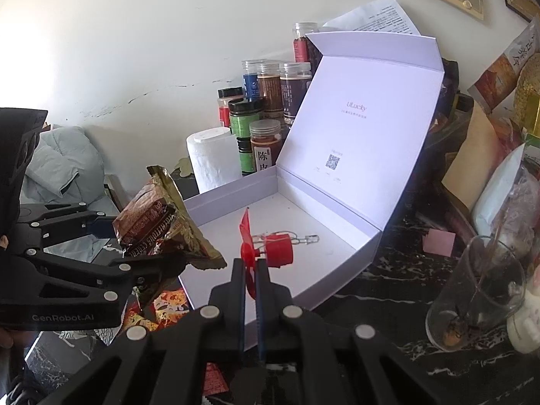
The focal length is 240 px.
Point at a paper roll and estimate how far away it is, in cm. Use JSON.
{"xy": [212, 149], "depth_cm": 36.0}
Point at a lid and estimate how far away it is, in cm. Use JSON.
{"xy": [355, 139], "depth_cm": 28.8}
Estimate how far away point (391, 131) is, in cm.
24.8
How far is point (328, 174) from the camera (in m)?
0.321
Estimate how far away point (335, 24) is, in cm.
37.4
